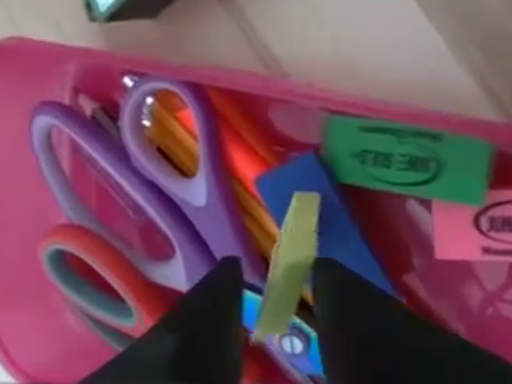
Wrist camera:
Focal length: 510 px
> Suppose the blue eraser at pixel (345, 245) doesn't move. Would the gripper need to move left to come in line with it? (Y/N)
N.
> Tell me: which way should the gripper move sideways to avoid the green eraser at pixel (403, 161), left or right?
Left.
> Looking at the frame, which way is the blue eraser at pixel (345, 245) from the green eraser at pixel (403, 161), up or down?
Down.
